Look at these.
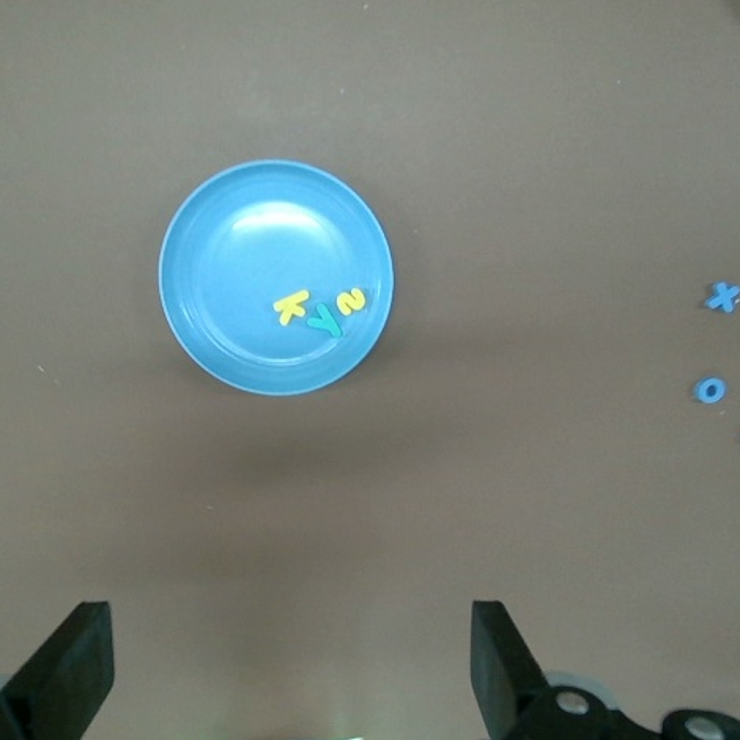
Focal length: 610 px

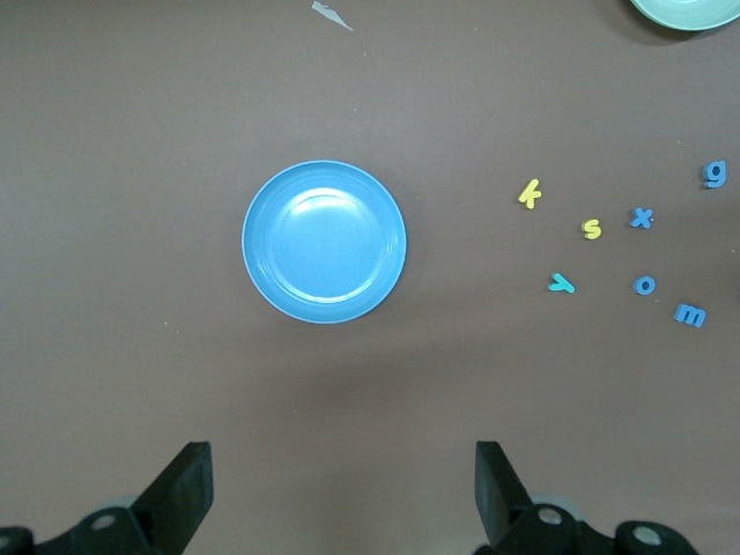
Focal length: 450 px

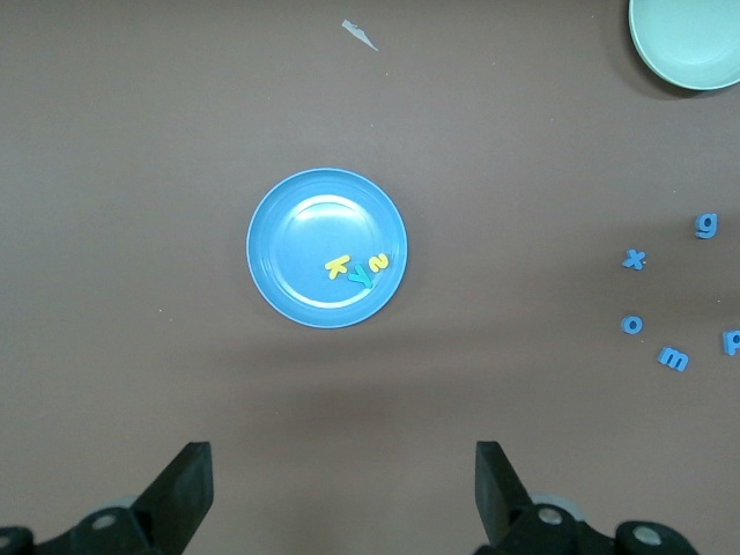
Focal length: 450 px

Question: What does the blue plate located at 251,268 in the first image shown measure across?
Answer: 200 mm

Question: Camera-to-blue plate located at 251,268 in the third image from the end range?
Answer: 531 mm

